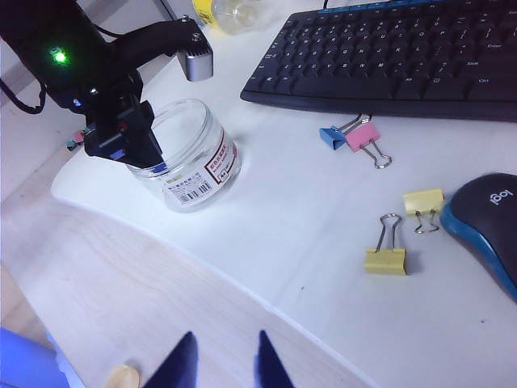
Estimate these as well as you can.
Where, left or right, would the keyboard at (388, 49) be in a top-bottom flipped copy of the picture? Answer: right
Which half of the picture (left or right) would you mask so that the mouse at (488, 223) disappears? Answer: right
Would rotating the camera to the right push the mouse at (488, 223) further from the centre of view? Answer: no
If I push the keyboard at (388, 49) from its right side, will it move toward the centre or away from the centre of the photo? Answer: toward the centre
